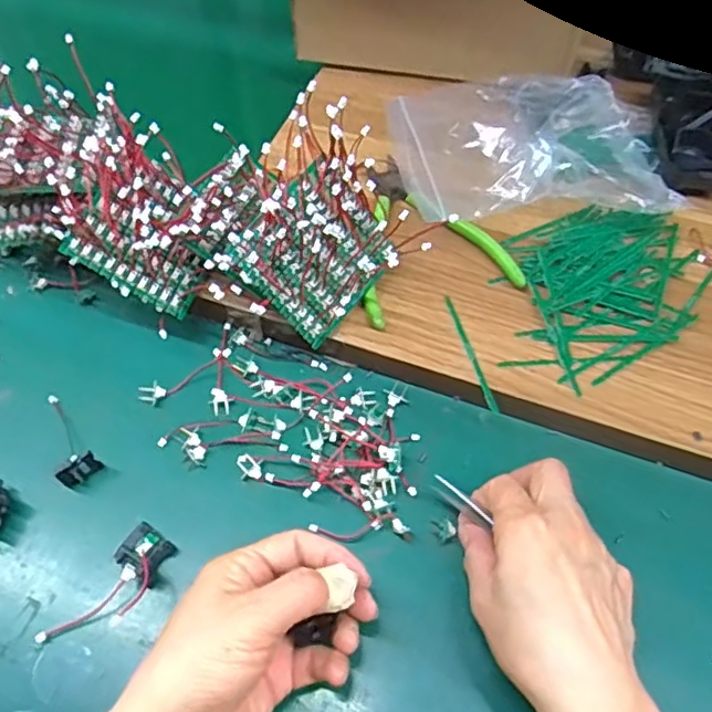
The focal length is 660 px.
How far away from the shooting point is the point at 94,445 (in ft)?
1.345

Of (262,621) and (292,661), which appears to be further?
(292,661)

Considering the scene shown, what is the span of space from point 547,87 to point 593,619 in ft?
1.251

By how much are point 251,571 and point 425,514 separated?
11.5 centimetres

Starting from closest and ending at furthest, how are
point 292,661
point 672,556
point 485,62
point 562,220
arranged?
1. point 292,661
2. point 672,556
3. point 562,220
4. point 485,62

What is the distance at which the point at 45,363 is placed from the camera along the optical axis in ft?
1.456

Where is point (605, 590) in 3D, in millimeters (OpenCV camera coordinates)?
(116, 109, 308)

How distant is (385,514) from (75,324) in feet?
0.826

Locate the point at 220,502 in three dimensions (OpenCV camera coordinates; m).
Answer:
(-0.080, 0.087, 0.392)

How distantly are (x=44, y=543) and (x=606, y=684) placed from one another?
30.4 cm

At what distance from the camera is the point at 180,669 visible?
26.8cm

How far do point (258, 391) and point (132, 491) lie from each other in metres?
0.096

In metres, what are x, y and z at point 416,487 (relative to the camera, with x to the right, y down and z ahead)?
(0.035, 0.077, 0.390)

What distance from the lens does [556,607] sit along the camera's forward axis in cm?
28.6

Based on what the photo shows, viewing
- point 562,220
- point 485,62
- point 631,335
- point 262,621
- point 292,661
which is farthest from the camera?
point 485,62

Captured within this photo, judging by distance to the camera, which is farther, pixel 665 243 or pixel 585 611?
pixel 665 243

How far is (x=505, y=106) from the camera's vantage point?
0.508m

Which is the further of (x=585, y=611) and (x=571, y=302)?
(x=571, y=302)

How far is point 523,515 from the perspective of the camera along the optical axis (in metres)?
0.315

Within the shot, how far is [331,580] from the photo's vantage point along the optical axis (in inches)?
11.90

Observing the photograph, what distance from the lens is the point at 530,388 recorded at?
397mm

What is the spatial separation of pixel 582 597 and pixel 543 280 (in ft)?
0.684

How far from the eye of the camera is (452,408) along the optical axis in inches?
16.51
